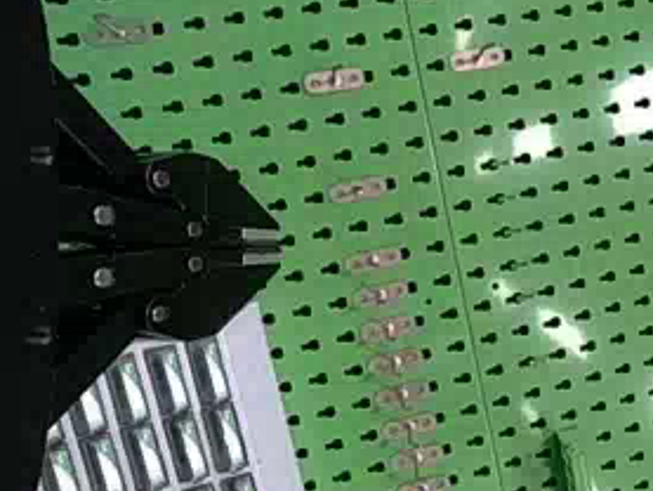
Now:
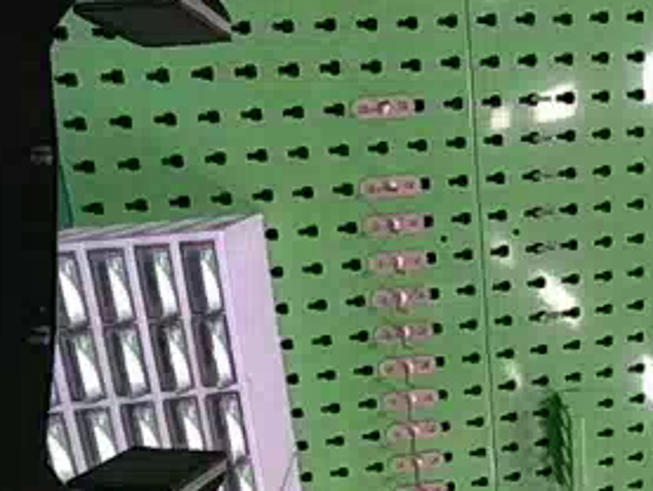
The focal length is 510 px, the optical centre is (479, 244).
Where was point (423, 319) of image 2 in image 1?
[419, 379]
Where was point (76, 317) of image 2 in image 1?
[95, 424]
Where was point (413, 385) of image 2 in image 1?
[417, 444]
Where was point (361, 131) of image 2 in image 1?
[341, 214]
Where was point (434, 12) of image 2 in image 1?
[394, 102]
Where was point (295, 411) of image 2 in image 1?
[308, 485]
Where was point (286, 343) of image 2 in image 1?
[292, 419]
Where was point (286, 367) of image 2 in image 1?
[295, 442]
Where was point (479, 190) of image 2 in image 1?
[456, 252]
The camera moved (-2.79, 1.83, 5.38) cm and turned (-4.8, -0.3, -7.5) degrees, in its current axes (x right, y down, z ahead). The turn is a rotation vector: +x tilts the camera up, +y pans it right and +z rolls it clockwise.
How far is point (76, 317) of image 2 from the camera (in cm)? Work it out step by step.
Match in image 1: (95, 424)
Lens distortion: small
Without the rotation = (95, 424) rotated by (4.8, 0.3, 7.5) degrees = (90, 327)
Shift in x = 90 − 76 = 14 px
Pixels from centre = 90 − 479 = -389 px
Depth = (focal length × move right − pixels from centre × move ahead) / shift = (510 × (-2.79) − (-389) × 5.38) / 14 = (-1422.9 − (-2092.82)) / 14 = 669.92 / 14 = 47.9 cm
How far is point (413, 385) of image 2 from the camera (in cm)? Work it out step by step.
Match in image 1: (417, 444)
Lens distortion: small
Without the rotation = (417, 444) rotated by (4.8, 0.3, 7.5) degrees = (399, 387)
Shift in x = 399 − 413 = -14 px
Pixels from centre = 399 − 479 = -80 px
Depth = (focal length × move right − pixels from centre × move ahead) / shift = (510 × (-2.79) − (-80) × 5.38) / (-14) = (-1422.9 − (-430.4)) / (-14) = -992.5 / (-14) = 70.9 cm
